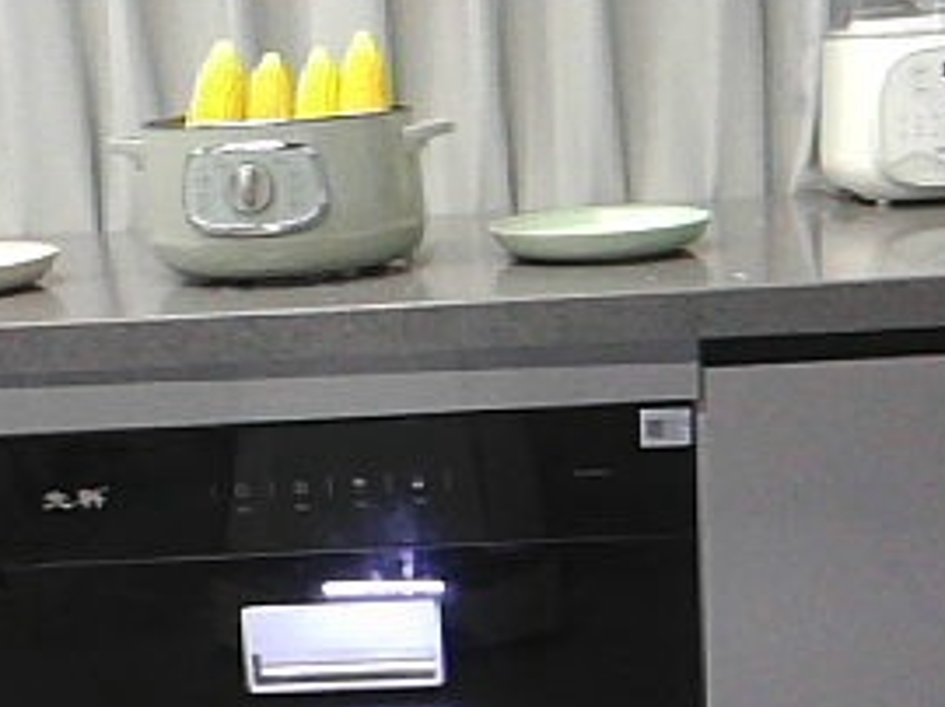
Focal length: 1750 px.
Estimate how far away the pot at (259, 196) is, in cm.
147.0
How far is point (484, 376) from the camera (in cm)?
135.8
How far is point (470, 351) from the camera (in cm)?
135.4
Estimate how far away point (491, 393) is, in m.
1.36
